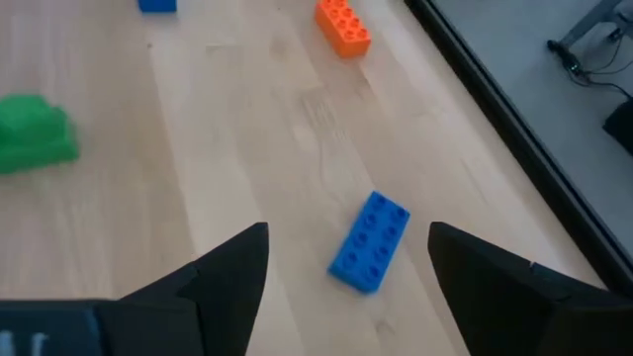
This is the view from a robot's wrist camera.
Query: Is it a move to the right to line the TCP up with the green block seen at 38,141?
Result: No
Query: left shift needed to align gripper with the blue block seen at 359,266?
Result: No
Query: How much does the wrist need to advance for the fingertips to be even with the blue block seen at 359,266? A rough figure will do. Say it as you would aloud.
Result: Seven centimetres
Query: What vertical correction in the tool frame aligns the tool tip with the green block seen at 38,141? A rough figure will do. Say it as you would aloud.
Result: Up by one centimetre
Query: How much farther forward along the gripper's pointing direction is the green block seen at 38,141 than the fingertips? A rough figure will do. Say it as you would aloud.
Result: Nine centimetres
